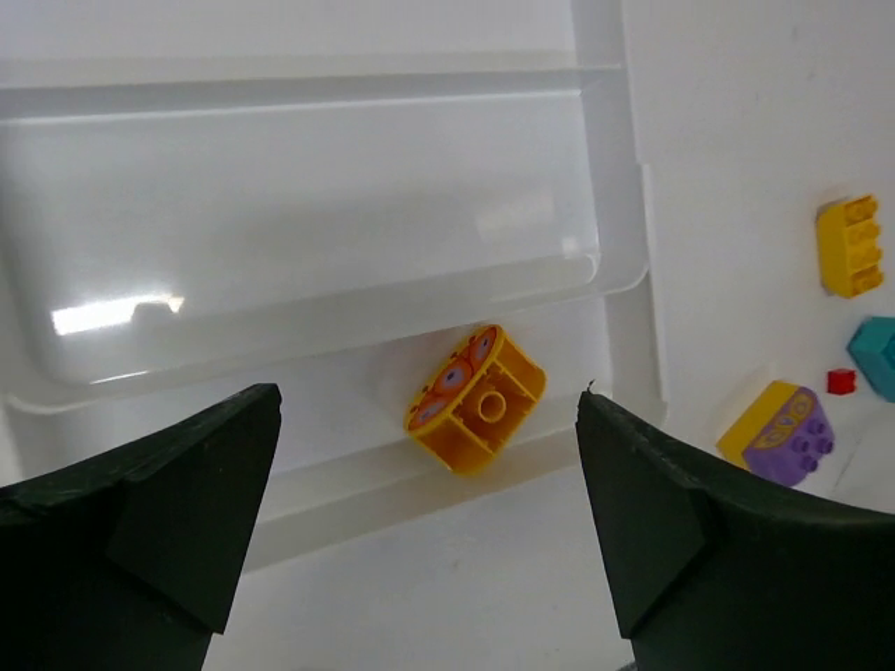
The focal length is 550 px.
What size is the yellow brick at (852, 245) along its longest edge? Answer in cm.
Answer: 6.2
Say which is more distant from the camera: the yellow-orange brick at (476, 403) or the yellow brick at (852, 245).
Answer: yellow brick
